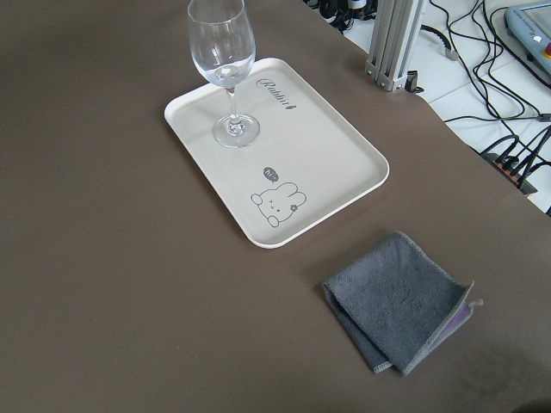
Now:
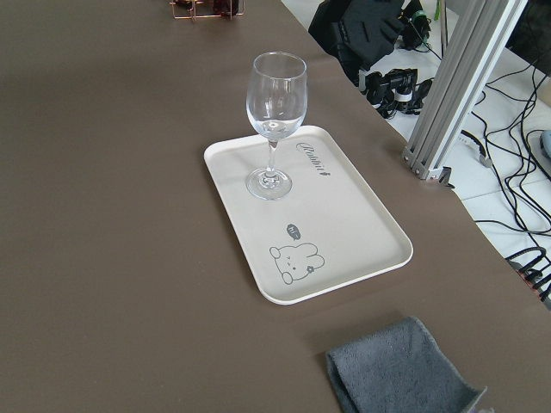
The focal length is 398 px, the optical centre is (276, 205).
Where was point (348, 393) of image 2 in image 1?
[348, 315]
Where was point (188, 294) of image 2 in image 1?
[183, 258]
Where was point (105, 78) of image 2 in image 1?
[41, 53]
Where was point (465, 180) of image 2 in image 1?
[433, 79]
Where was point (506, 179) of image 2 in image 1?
[474, 69]
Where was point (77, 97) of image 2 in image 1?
[17, 81]
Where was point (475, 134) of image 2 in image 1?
[438, 27]
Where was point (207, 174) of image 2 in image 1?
[173, 134]
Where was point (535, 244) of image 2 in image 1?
[509, 131]
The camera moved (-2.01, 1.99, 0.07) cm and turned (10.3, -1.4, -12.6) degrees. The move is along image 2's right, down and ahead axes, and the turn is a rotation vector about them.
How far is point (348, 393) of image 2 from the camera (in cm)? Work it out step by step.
In image 1: (348, 315)
Lens distortion: small
Corrected for the turn = (348, 315) rotated by (-10.3, 1.4, 12.6) degrees = (328, 413)
Disparity in x = 328 − 348 = -20 px
Pixels from centre = 328 − 276 = 52 px
Depth = (focal length × move right − pixels from centre × move ahead) / disparity = (398 × (-2.01) − 52 × 0.07) / (-20) = (-799.98 − 3.64) / (-20) = -803.62 / (-20) = 40.2 cm
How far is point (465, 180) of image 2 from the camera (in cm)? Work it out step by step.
In image 1: (433, 79)
Lens distortion: small
Corrected for the turn = (433, 79) rotated by (-10.3, 1.4, 12.6) degrees = (455, 190)
Disparity in x = 455 − 465 = -10 px
Pixels from centre = 455 − 276 = 179 px
Depth = (focal length × move right − pixels from centre × move ahead) / disparity = (398 × (-2.01) − 179 × 0.07) / (-10) = (-799.98 − 12.53) / (-10) = -812.51 / (-10) = 81.3 cm
